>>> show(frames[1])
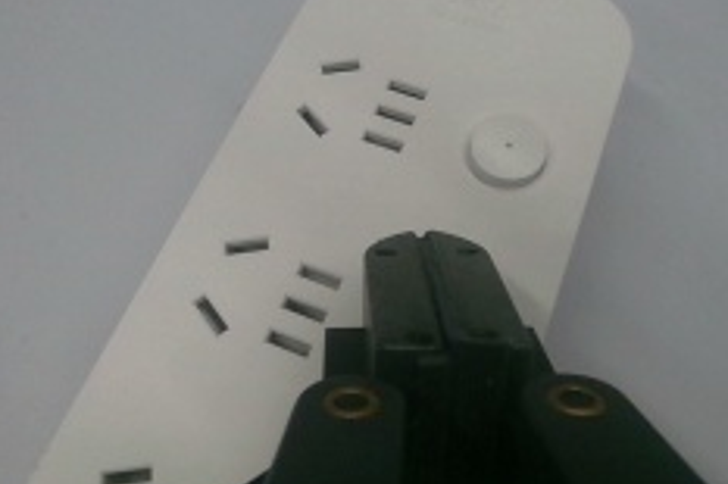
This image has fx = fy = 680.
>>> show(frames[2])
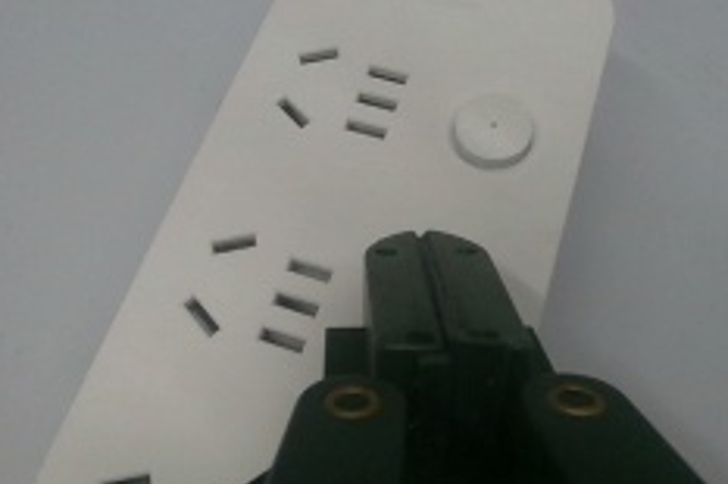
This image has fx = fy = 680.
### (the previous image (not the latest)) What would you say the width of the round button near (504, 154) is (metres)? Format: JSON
{"estimate_m": 0.015}

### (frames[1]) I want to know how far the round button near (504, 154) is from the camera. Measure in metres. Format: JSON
{"estimate_m": 0.124}

